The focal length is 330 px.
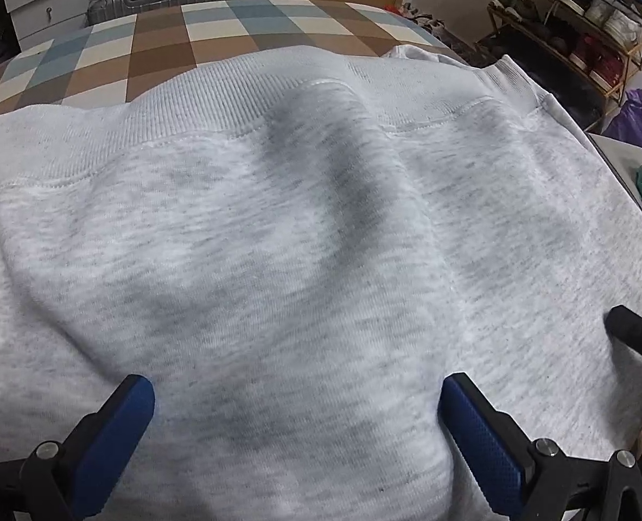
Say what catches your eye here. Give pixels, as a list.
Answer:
- suitcase (155,0)
- checked table (166,44)
- large light grey sweatshirt (284,250)

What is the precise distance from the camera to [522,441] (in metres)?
0.067

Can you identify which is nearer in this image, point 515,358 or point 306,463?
point 306,463

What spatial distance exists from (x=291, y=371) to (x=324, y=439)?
0.022m

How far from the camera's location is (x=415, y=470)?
8.4 cm

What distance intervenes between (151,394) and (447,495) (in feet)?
0.334

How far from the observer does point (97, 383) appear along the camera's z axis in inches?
3.44

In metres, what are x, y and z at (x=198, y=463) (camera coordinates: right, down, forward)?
(-0.036, 0.060, 0.081)

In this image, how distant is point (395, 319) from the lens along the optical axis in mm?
99

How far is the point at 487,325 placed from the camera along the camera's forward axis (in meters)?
0.119

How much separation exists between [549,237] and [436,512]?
0.456 feet

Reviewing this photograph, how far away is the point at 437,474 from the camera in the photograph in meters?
0.085

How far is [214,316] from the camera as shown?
0.327 feet

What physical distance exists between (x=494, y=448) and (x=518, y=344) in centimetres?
6.2

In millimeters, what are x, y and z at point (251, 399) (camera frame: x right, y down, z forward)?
(-20, 40, 89)

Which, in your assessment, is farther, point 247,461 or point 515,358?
point 515,358

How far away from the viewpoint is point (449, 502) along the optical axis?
84 millimetres
